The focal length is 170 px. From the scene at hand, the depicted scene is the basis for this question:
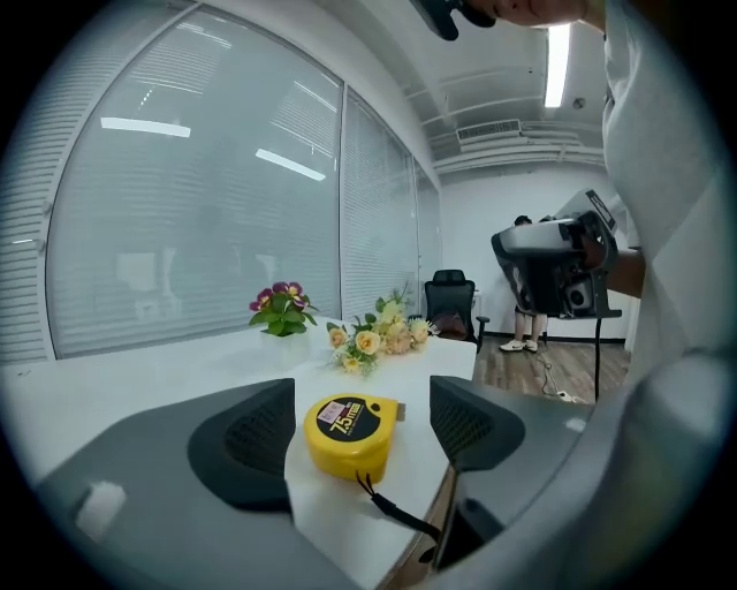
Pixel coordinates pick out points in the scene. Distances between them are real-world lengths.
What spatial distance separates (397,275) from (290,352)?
1.131m

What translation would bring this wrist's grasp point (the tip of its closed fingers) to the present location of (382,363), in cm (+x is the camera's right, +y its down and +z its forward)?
(1.8, 7.5, 19.4)

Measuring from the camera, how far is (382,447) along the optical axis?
0.108 m

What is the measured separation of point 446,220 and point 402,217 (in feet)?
4.967

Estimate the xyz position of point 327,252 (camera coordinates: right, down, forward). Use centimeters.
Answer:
(-19.0, -18.9, 77.6)

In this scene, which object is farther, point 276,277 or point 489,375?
point 489,375

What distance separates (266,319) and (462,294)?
1703mm

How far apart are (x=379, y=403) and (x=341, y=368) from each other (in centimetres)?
14.9

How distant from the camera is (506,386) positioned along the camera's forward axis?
46.90 inches

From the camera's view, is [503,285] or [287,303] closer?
[287,303]

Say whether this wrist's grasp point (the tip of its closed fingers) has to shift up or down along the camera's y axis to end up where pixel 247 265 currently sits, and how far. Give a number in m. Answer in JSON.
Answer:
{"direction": "up", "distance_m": 0.147}

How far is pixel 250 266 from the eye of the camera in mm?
513

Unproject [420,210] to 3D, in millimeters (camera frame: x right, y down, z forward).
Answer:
(564, -909, 1735)

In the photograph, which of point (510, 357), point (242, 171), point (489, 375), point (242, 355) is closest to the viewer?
point (242, 355)

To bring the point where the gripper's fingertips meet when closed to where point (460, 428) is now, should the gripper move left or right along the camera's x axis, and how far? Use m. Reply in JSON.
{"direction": "right", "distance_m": 0.032}

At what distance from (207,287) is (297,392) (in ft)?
1.485

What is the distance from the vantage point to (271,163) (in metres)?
0.515

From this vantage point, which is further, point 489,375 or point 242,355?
point 489,375

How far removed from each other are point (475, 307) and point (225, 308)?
2.251m

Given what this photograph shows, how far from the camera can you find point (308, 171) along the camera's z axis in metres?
0.650

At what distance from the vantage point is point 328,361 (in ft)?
1.017

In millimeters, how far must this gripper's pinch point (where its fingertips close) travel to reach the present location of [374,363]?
180

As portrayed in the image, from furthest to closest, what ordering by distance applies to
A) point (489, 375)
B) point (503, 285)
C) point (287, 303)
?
point (503, 285)
point (489, 375)
point (287, 303)

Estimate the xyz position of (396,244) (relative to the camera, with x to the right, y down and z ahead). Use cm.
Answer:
(21.3, -37.7, 129.2)

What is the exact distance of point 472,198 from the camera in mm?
2245

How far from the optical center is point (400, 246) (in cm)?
134.1

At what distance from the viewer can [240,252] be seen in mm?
480
